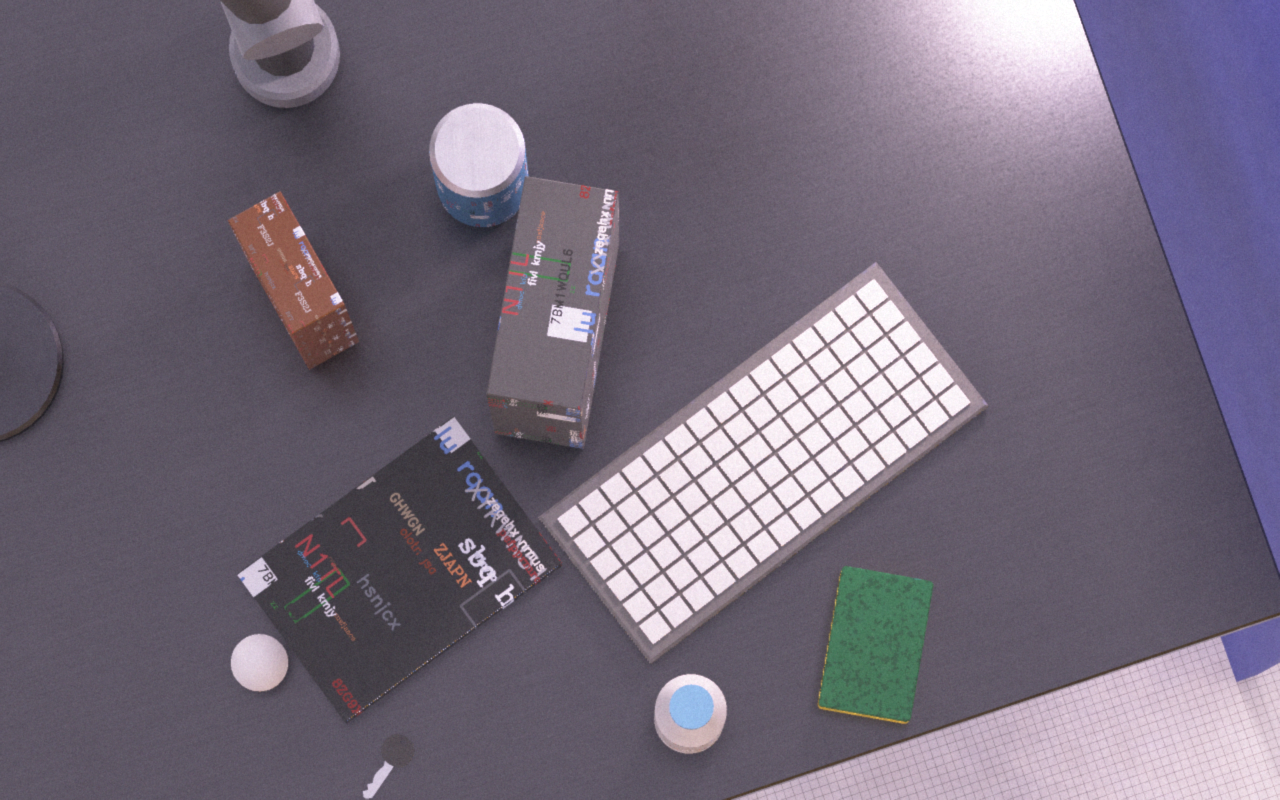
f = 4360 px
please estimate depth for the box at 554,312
290 cm
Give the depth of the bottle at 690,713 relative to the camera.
294 cm
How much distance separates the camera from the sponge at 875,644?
305 cm
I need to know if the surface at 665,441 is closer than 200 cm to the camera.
Nope
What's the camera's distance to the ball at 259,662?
303 cm
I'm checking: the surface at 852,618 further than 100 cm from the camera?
Yep
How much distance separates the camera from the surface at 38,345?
309 cm
